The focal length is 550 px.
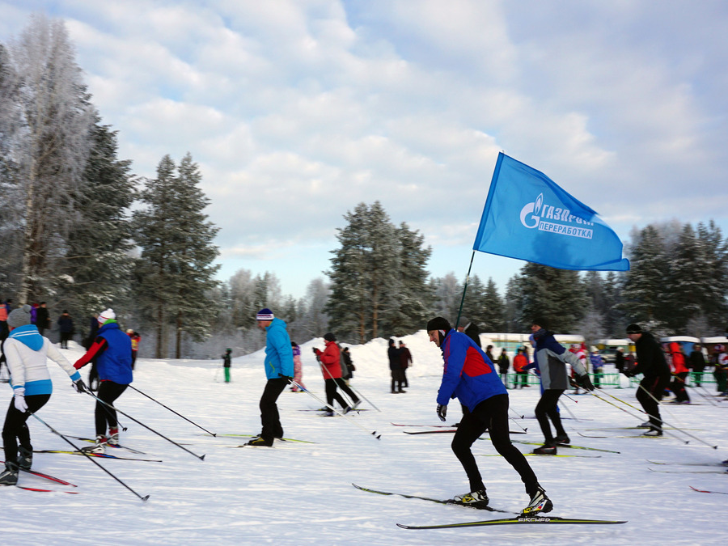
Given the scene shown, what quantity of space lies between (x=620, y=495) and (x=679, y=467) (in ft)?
7.69

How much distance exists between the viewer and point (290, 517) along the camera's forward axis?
4.70 m

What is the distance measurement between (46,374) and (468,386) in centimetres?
419

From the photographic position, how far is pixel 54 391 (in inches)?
528

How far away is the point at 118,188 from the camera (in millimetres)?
31122

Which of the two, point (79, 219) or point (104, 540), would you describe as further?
point (79, 219)

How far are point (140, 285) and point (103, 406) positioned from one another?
103 feet

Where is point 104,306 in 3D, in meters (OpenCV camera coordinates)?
(-13.69, 1.80, 28.46)

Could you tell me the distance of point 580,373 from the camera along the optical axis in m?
7.93

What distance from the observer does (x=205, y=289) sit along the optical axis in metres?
37.8

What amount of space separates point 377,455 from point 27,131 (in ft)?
74.1

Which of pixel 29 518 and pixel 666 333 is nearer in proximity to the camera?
pixel 29 518

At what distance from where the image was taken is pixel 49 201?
23078 mm

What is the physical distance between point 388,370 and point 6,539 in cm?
2567

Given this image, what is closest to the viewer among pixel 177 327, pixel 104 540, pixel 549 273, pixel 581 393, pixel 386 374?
pixel 104 540

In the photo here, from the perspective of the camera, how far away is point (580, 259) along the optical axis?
10.3 m

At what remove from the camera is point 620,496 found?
19.6 feet

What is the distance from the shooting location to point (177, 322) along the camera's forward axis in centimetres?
3710

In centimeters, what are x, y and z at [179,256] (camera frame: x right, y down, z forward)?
(-1270, -116, 3719)

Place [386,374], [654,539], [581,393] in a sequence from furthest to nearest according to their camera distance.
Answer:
1. [386,374]
2. [581,393]
3. [654,539]

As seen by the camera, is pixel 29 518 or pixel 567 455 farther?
pixel 567 455

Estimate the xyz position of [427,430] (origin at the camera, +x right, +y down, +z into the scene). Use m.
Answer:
(1.22, 3.05, 10.65)

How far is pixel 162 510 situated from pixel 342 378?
8473mm
